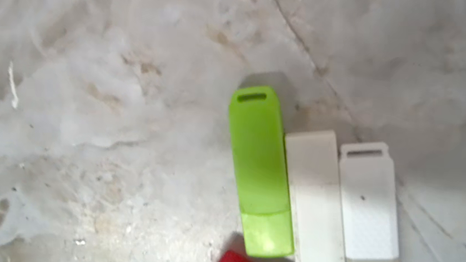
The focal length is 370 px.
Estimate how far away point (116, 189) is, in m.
0.153
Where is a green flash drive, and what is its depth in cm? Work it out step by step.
Location: (260, 170)
Endpoints: (252, 86), (270, 257)
Size in the image = sqrt((270 - 252)**2 + (257 - 86)**2) = 172 px
True size ~ 5.8 cm
Distance from the camera = focal length * true size / size in the image = 370 * 5.8 / 172 = 12.5 cm
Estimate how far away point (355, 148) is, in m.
0.130
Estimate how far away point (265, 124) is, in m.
0.130
